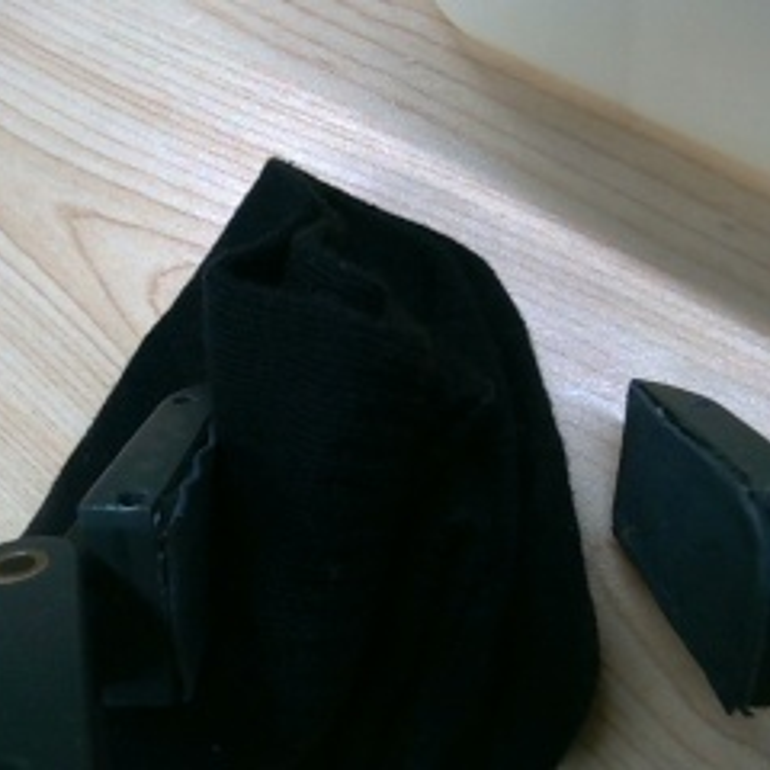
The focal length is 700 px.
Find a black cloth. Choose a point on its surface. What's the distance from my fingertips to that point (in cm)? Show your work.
Where the fingertips would meet: at (429, 425), depth ~ 11.2 cm
Black cloth: at (402, 656), depth ~ 8.5 cm
Forward = object depth - fingertip depth = 8.5 - 11.2 = -2.7 cm
Right of the fingertips ~ -0.5 cm
Down from the fingertips ~ 2.6 cm
Distance = sqrt(forward**2 + right**2 + down**2) = sqrt((-2.7)**2 + (-0.5)**2 + 2.6**2) = 3.8 cm
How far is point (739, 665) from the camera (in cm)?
7.0
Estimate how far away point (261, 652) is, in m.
0.084
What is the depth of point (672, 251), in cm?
11.9
